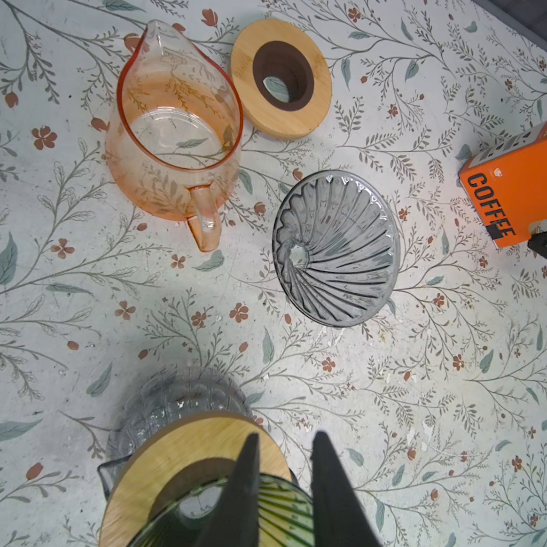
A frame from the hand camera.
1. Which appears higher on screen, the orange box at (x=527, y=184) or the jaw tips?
In the photo, the orange box at (x=527, y=184) appears higher than the jaw tips.
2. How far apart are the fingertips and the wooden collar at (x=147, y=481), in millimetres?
Close to 106 millimetres.
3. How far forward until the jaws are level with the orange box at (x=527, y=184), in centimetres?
About 28.9 centimetres along the axis.
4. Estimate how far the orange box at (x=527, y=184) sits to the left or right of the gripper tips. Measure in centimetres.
27.2 centimetres right, more or less.
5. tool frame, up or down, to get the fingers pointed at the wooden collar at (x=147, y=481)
It's down in the gripper's frame.
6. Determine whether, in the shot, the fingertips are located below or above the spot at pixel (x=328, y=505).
In the shot, the fingertips are above the spot at pixel (x=328, y=505).
